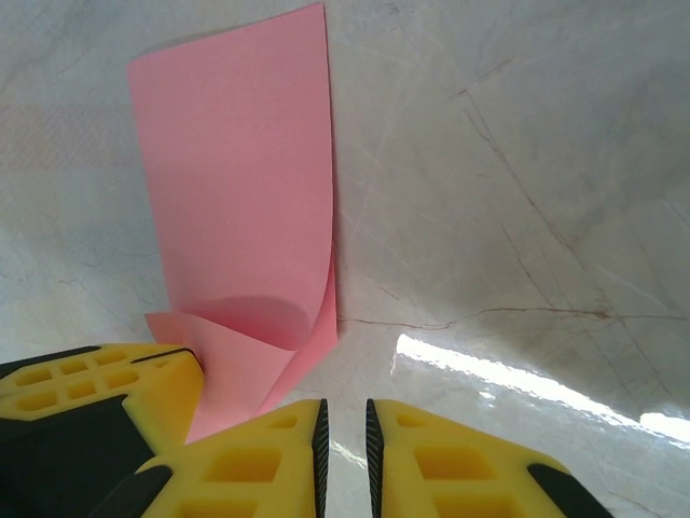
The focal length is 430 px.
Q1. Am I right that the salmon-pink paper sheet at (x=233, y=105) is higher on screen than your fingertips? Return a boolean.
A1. True

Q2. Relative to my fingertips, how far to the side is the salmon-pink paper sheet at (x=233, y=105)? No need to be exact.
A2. Left: 4 centimetres

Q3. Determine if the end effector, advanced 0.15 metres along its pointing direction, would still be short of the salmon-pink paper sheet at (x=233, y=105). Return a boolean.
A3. False

